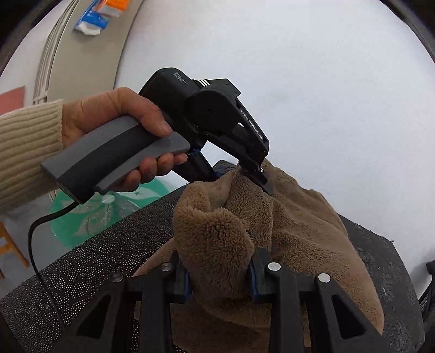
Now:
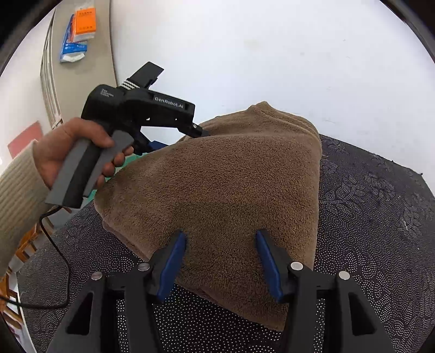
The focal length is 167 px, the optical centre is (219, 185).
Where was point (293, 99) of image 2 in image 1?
[309, 160]
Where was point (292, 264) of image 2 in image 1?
on the gripper
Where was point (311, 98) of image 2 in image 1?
[326, 162]
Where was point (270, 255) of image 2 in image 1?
on the gripper
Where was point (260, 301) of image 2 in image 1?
on the gripper
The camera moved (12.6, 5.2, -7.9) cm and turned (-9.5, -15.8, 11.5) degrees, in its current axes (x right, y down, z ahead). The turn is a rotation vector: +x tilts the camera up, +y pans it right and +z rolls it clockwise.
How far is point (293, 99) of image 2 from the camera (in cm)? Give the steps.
Match in image 1: (309, 160)
Lens distortion: too large to triangulate
Depth ≈ 41.0 cm
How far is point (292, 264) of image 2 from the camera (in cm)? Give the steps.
Match in image 1: it moves with the camera, so can't triangulate
Depth ≈ 7.2 cm
